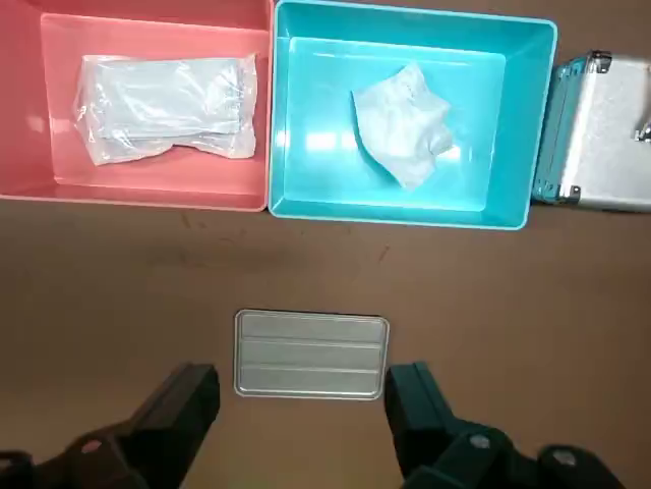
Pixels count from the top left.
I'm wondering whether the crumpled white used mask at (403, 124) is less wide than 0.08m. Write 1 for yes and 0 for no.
0
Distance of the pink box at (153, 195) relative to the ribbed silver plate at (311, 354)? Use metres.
0.328m
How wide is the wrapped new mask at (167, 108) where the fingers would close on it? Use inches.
4.4in
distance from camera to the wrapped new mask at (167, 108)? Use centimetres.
49.7cm
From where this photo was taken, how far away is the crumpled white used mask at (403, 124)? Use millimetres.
540mm
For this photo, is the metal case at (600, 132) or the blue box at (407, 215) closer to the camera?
the metal case
